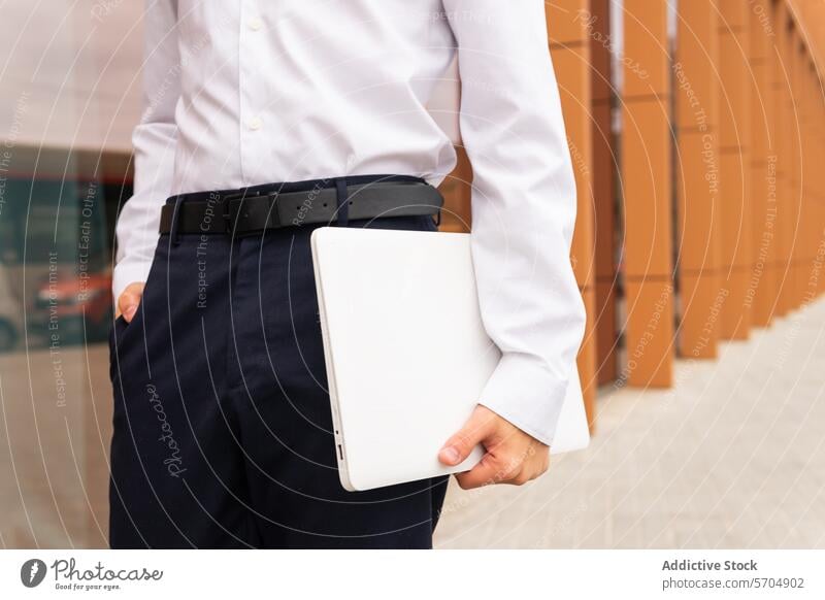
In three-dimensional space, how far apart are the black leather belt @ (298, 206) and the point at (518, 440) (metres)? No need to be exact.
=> Around 0.4 metres
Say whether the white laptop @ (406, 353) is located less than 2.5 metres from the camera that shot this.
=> Yes
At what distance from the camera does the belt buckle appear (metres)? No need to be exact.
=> Around 1.5 metres
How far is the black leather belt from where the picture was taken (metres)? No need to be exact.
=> Around 1.5 metres
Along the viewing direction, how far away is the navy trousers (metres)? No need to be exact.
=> Around 1.5 metres
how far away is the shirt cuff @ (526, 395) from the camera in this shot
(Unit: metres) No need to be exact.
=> Around 1.5 metres
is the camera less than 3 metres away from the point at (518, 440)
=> Yes
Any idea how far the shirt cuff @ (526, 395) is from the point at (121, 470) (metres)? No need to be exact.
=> Around 0.5 metres
